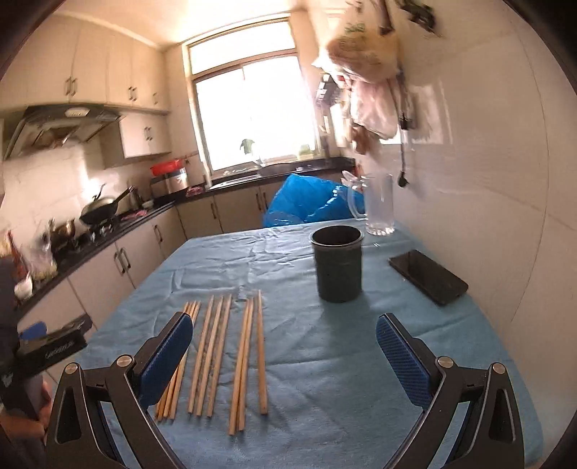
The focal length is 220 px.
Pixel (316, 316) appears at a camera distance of 12.2 inches.
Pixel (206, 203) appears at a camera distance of 64.4 inches.
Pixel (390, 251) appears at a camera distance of 17.2 inches.
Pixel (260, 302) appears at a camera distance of 14.2 inches.
